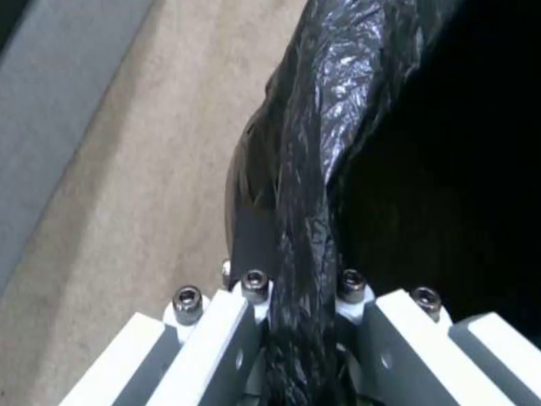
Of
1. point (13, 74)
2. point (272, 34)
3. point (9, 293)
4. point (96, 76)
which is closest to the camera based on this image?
point (13, 74)

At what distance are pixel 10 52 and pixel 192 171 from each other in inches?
9.86

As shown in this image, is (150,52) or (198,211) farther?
(150,52)

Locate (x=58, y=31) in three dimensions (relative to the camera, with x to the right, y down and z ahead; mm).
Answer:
(-289, -175, 440)

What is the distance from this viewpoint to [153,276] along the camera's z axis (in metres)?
0.458

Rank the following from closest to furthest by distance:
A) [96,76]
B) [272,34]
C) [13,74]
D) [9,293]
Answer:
1. [13,74]
2. [9,293]
3. [96,76]
4. [272,34]

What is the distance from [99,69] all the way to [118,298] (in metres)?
0.288

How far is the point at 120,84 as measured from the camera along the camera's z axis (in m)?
0.582

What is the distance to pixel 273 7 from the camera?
0.630m

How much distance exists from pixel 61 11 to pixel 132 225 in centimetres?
23.9

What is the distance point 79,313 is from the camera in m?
0.446

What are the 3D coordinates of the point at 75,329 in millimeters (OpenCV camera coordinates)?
(-261, 127, 439)

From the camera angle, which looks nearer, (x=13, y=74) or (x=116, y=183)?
(x=13, y=74)

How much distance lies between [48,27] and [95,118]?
0.488 ft

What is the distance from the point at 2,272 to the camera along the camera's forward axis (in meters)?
0.444

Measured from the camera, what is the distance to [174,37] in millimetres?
615

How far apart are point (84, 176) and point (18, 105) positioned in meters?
0.129

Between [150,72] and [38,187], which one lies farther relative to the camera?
[150,72]

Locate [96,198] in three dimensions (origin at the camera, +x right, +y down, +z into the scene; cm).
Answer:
(-26.8, -0.5, 50.5)

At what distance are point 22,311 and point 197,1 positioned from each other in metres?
0.497

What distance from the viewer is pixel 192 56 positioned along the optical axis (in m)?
0.596

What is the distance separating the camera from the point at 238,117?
54.3 cm

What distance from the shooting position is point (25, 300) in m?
0.453
